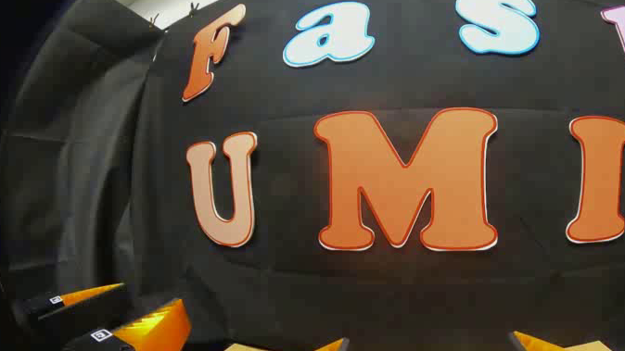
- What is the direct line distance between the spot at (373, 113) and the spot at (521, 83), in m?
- Close to 0.294 m.
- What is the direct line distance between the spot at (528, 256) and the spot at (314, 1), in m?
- Close to 0.837 m.
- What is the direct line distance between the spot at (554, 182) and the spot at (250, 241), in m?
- Close to 0.660 m.
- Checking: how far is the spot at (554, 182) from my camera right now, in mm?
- About 403 mm.
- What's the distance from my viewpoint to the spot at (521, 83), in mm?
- 436 mm.
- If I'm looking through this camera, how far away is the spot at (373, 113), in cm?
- 54.9 cm or so.
